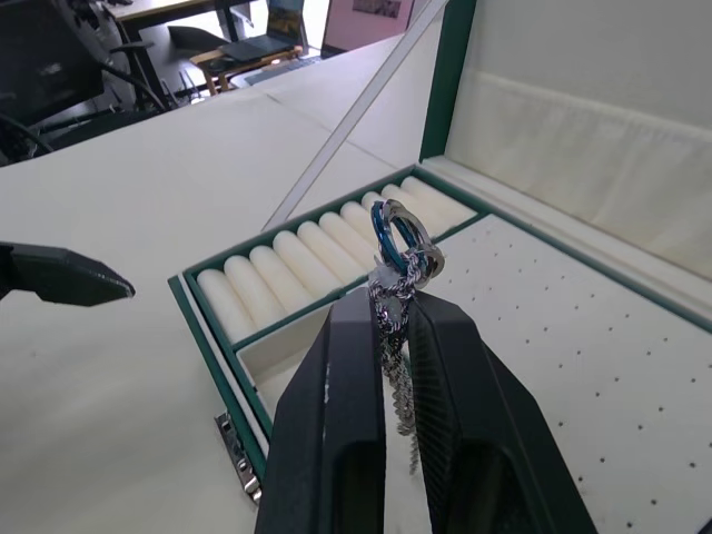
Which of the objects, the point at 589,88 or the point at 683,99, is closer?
the point at 683,99

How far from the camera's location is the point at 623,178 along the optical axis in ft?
0.657

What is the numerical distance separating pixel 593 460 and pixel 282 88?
2.053 feet

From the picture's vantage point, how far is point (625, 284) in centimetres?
18.3

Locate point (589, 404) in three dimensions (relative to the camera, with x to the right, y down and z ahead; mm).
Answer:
(77, 44, 141)

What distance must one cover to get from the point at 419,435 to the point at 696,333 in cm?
13.7

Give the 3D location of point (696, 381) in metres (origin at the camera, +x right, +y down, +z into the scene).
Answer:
(0.113, 0.036, 0.142)

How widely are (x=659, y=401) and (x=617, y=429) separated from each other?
19 mm

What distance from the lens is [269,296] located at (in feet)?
0.675

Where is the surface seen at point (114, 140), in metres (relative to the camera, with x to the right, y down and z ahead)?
(-0.310, -0.167, 0.558)

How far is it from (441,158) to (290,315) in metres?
0.155

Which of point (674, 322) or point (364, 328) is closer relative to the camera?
point (364, 328)

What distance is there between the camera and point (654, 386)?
14.2cm

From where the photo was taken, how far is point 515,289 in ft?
0.603

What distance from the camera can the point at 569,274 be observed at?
0.186 m

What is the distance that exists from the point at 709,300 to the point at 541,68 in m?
0.135

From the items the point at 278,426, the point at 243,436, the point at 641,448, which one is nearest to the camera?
the point at 278,426

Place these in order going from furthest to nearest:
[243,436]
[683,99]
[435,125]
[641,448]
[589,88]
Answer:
1. [435,125]
2. [589,88]
3. [683,99]
4. [243,436]
5. [641,448]

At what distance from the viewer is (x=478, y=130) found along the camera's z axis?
0.261 metres

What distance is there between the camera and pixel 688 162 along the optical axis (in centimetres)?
17.7

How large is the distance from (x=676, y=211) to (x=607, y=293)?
5.0 cm

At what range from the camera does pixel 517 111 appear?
239 millimetres

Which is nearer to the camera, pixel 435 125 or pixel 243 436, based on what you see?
pixel 243 436
